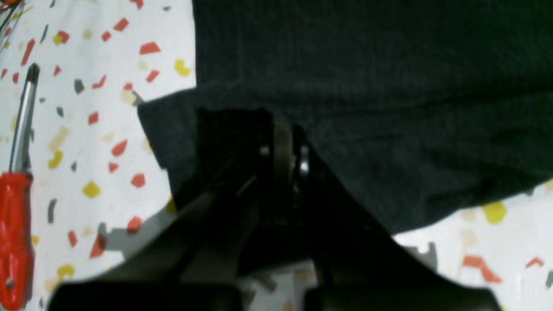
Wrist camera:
| depth of the spot at pixel (x=66, y=133) | 144 mm |
| Euclidean distance the spot at pixel (x=27, y=109) to the spot at pixel (x=92, y=230) | 96 mm |
| the spot at pixel (x=29, y=193) / the spot at pixel (x=71, y=96) distance | 66 mm |
| the spot at pixel (x=135, y=49) depth from viewpoint | 145 mm |
| the spot at pixel (x=71, y=96) distance to camera | 146 mm |
| depth reading for the spot at pixel (x=92, y=230) | 133 mm |
